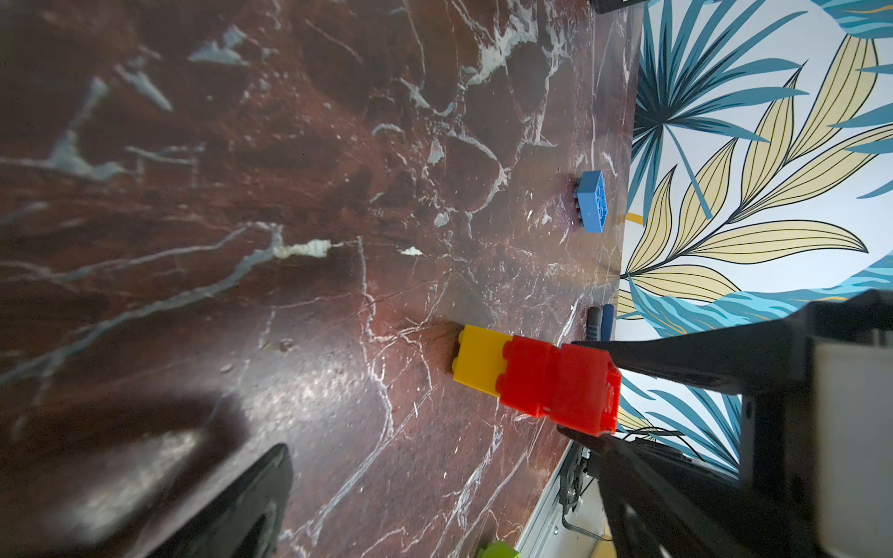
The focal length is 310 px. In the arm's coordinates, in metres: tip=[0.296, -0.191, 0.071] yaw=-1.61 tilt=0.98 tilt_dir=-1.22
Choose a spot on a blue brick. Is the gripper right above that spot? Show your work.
Blue brick: pixel (591, 200)
Going straight down, the gripper lands at: (336, 398)
Gap right in the image: about 0.310 m
Gap up in the image: about 0.092 m
Image right, in the arm's axes = (cos(yaw), sin(yaw)) = (cos(-1.61), sin(-1.61)) = (-0.039, -0.999)
Image up, in the arm's axes = (-sin(yaw), cos(yaw)) = (0.999, -0.039)
Move = gap right * image right + gap up * image up = 0.310 * (-0.039, -0.999) + 0.092 * (0.999, -0.039) = (0.080, -0.313) m
Target = tip + move = (0.296, -0.191) + (0.080, -0.313) = (0.376, -0.504) m
Distance to move = sqrt(0.080^2 + (-0.313)^2) = 0.323 m
Lined up (within 0.02 m)? 0.323 >= 0.02, so no
